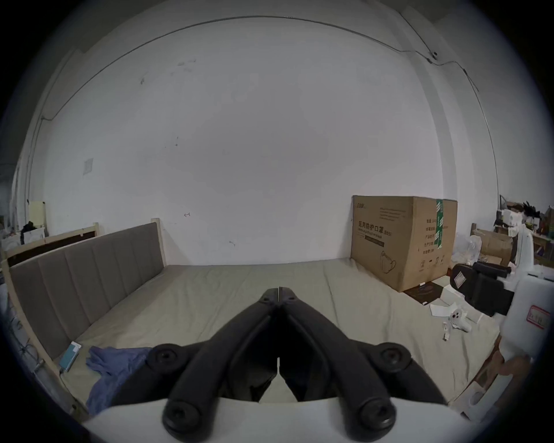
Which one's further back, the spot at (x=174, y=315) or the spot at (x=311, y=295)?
the spot at (x=311, y=295)

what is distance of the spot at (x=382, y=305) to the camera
about 578 millimetres

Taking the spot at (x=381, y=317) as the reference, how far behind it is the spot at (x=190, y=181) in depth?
about 555 millimetres

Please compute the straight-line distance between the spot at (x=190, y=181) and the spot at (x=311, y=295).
about 1072 millimetres

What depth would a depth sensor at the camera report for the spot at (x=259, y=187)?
about 1108 millimetres

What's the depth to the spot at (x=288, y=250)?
about 1188 millimetres

